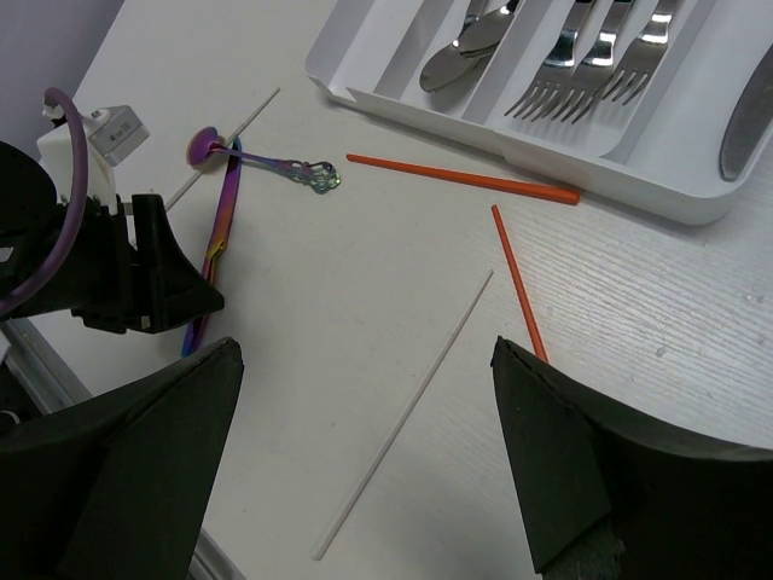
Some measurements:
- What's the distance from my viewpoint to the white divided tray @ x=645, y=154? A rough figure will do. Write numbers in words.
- eleven inches
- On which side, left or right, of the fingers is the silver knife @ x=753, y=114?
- right
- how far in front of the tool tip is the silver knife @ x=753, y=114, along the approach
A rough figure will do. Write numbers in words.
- seven inches
